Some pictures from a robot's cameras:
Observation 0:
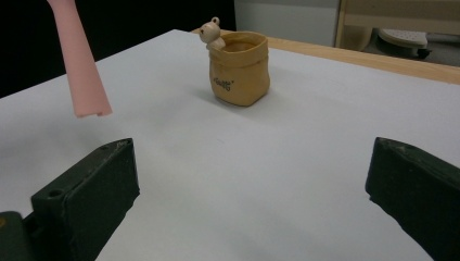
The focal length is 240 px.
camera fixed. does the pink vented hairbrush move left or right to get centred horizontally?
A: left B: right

B

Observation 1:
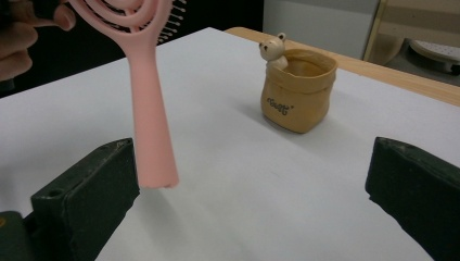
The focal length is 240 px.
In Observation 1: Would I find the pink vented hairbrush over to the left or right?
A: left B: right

A

